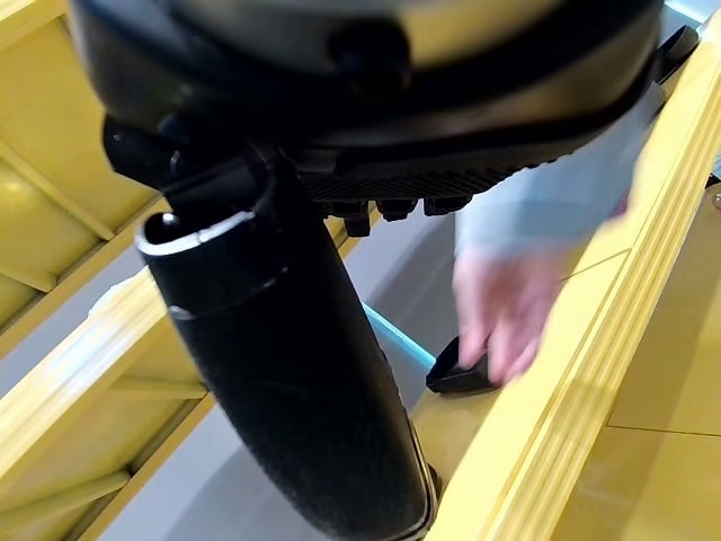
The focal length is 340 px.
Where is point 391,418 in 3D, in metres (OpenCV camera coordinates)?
(0.007, 0.029, 0.072)

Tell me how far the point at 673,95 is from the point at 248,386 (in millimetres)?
845

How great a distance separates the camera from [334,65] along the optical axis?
42 mm

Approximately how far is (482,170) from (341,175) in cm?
2.6

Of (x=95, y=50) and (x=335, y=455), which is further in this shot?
(x=335, y=455)

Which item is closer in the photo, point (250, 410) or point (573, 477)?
point (250, 410)

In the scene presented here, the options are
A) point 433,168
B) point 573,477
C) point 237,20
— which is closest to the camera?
point 237,20

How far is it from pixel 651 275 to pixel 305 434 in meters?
0.44

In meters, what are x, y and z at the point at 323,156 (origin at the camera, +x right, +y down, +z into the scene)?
(-0.006, -0.020, 0.055)

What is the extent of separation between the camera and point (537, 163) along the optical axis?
0.205ft

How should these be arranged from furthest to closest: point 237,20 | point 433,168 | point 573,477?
point 573,477 → point 433,168 → point 237,20

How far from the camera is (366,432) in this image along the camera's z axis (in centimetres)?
6.7

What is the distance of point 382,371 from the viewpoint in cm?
7.0

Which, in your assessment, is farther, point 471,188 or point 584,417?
point 584,417

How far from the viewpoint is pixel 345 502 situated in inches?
2.88

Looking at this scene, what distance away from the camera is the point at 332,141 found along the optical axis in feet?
0.17

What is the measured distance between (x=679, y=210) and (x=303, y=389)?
0.52 meters

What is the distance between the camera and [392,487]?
0.249 feet

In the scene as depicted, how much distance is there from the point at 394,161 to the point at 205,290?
3.7cm

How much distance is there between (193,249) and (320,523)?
0.07m

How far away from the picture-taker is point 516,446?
323 mm

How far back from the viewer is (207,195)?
0.06 m

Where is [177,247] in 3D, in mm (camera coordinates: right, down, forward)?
(-28, -5, 52)
